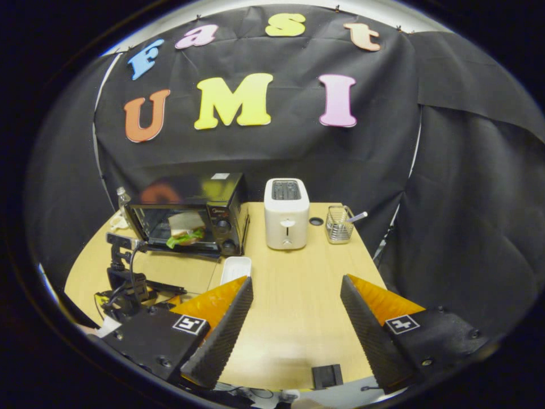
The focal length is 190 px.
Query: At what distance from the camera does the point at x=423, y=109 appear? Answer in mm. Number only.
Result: 513
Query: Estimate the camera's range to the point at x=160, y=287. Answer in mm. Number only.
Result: 348
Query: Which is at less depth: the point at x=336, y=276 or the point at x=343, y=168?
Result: point at x=336, y=276
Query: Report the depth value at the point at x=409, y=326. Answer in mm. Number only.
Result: 47
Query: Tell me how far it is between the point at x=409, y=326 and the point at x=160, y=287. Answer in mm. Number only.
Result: 492
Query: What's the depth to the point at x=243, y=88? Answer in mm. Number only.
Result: 656
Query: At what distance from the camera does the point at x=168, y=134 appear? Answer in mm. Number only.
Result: 753
